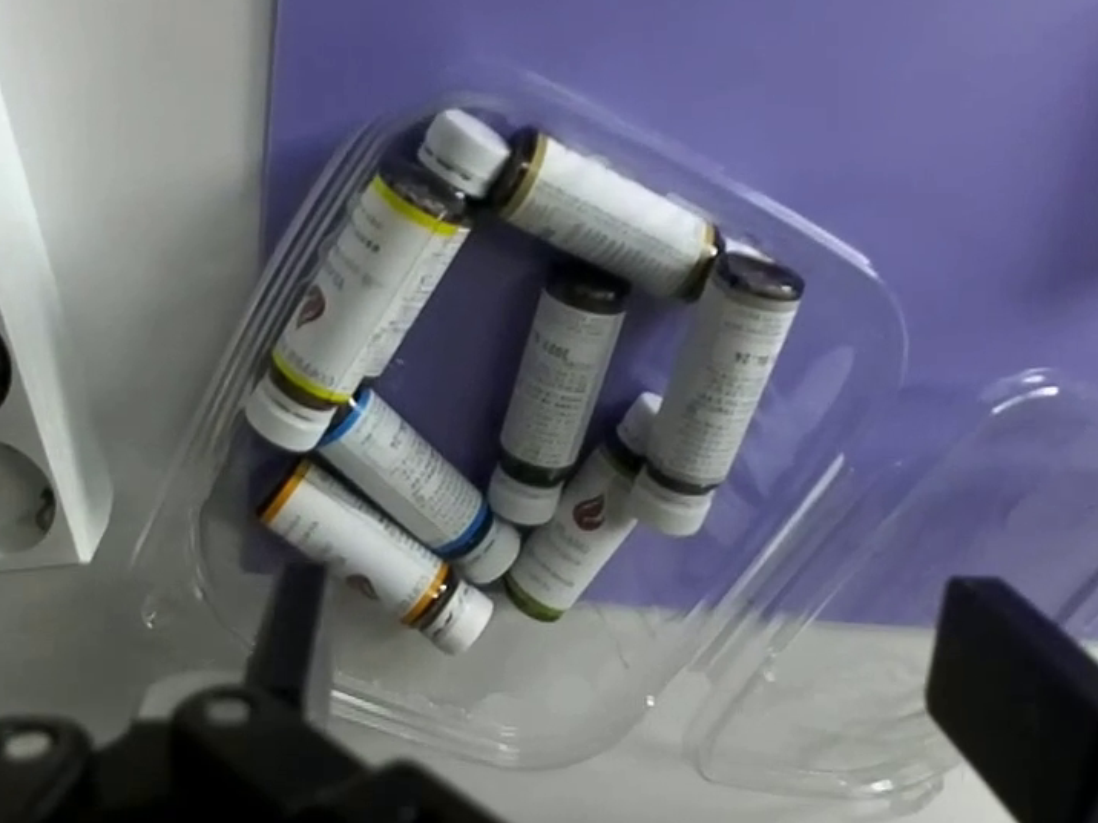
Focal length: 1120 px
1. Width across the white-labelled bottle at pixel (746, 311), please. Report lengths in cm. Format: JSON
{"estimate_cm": 2.4}
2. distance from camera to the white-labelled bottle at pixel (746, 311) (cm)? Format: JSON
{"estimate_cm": 28.7}
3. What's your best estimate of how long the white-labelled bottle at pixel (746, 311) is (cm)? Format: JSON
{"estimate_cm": 8.0}
